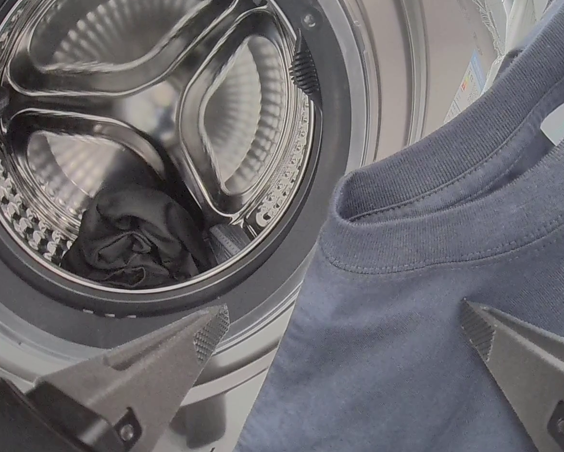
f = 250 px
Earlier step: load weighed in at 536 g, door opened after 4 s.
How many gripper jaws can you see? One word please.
Two
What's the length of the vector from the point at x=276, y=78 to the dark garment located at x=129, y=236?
34.4 cm.
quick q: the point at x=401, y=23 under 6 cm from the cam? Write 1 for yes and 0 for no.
0
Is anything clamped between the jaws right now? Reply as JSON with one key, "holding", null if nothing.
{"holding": null}
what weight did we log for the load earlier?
The load was logged at 536 g.
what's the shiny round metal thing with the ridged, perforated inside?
It's the drum of a washing machine or dryer.
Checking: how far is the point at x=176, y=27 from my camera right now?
29.2 cm.
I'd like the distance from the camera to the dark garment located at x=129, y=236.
26.6 cm.
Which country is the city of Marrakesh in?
Marrakesh is in Morocco.
